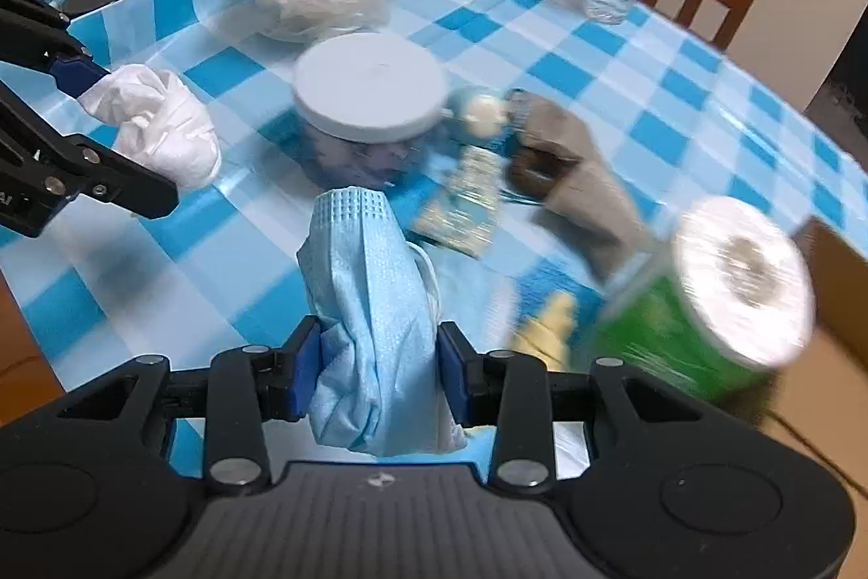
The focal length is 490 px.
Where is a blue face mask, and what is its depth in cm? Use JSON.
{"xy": [377, 399], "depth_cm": 12.6}
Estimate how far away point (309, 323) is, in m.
0.138
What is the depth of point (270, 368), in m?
0.108
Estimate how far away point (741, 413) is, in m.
0.195
